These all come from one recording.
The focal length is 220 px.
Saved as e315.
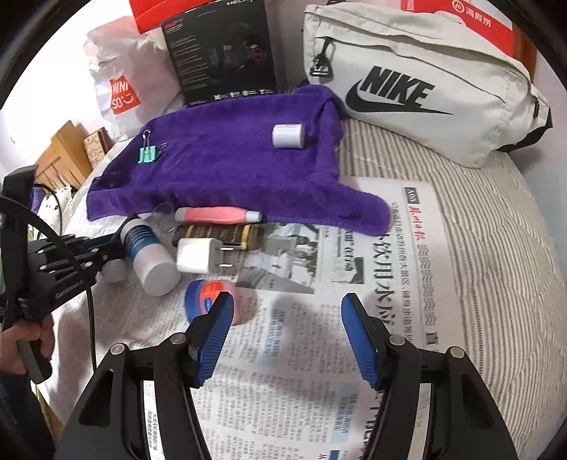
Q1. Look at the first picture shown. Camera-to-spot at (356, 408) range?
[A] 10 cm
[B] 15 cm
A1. A

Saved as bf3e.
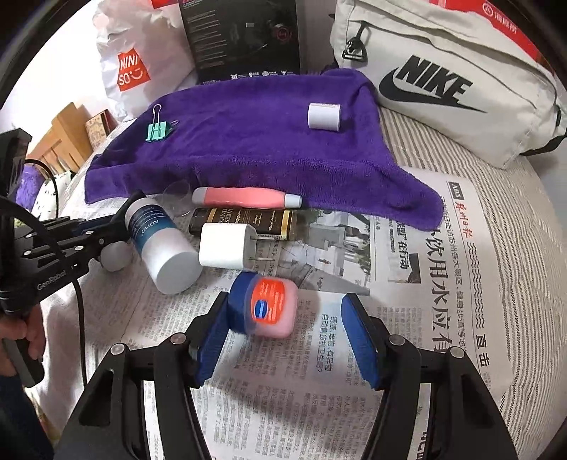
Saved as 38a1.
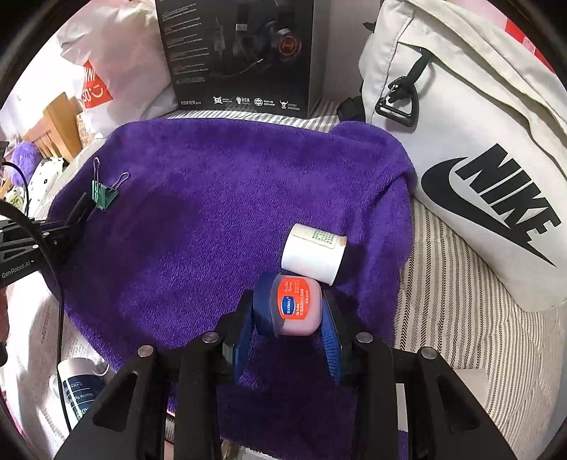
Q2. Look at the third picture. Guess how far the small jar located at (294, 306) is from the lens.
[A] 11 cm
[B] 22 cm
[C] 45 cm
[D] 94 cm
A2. A

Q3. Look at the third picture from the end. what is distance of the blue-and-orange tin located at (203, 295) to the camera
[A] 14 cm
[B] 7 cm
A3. A

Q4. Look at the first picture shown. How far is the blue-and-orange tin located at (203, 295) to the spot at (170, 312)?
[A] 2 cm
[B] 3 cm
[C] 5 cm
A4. C

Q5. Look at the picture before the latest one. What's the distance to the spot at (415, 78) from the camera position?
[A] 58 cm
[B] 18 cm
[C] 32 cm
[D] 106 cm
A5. B

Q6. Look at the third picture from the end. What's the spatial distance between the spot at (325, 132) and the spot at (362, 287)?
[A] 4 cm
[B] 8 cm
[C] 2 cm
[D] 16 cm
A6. D

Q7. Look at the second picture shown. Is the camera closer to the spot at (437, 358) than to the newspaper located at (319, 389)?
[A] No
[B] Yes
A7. B

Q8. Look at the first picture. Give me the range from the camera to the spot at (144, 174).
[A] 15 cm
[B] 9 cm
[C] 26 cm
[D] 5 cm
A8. C

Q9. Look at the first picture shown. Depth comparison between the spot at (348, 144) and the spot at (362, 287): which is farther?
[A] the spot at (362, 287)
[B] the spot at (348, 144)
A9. B

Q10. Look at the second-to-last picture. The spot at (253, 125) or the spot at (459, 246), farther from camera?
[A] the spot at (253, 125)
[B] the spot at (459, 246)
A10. A

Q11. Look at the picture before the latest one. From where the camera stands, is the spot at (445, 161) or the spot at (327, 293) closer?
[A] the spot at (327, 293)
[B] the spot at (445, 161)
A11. A

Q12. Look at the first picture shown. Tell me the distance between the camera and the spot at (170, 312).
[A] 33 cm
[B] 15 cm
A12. B

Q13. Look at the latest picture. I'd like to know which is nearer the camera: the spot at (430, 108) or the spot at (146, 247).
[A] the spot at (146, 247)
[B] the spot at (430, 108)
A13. B

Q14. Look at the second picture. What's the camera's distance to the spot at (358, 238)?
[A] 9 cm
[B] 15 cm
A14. B

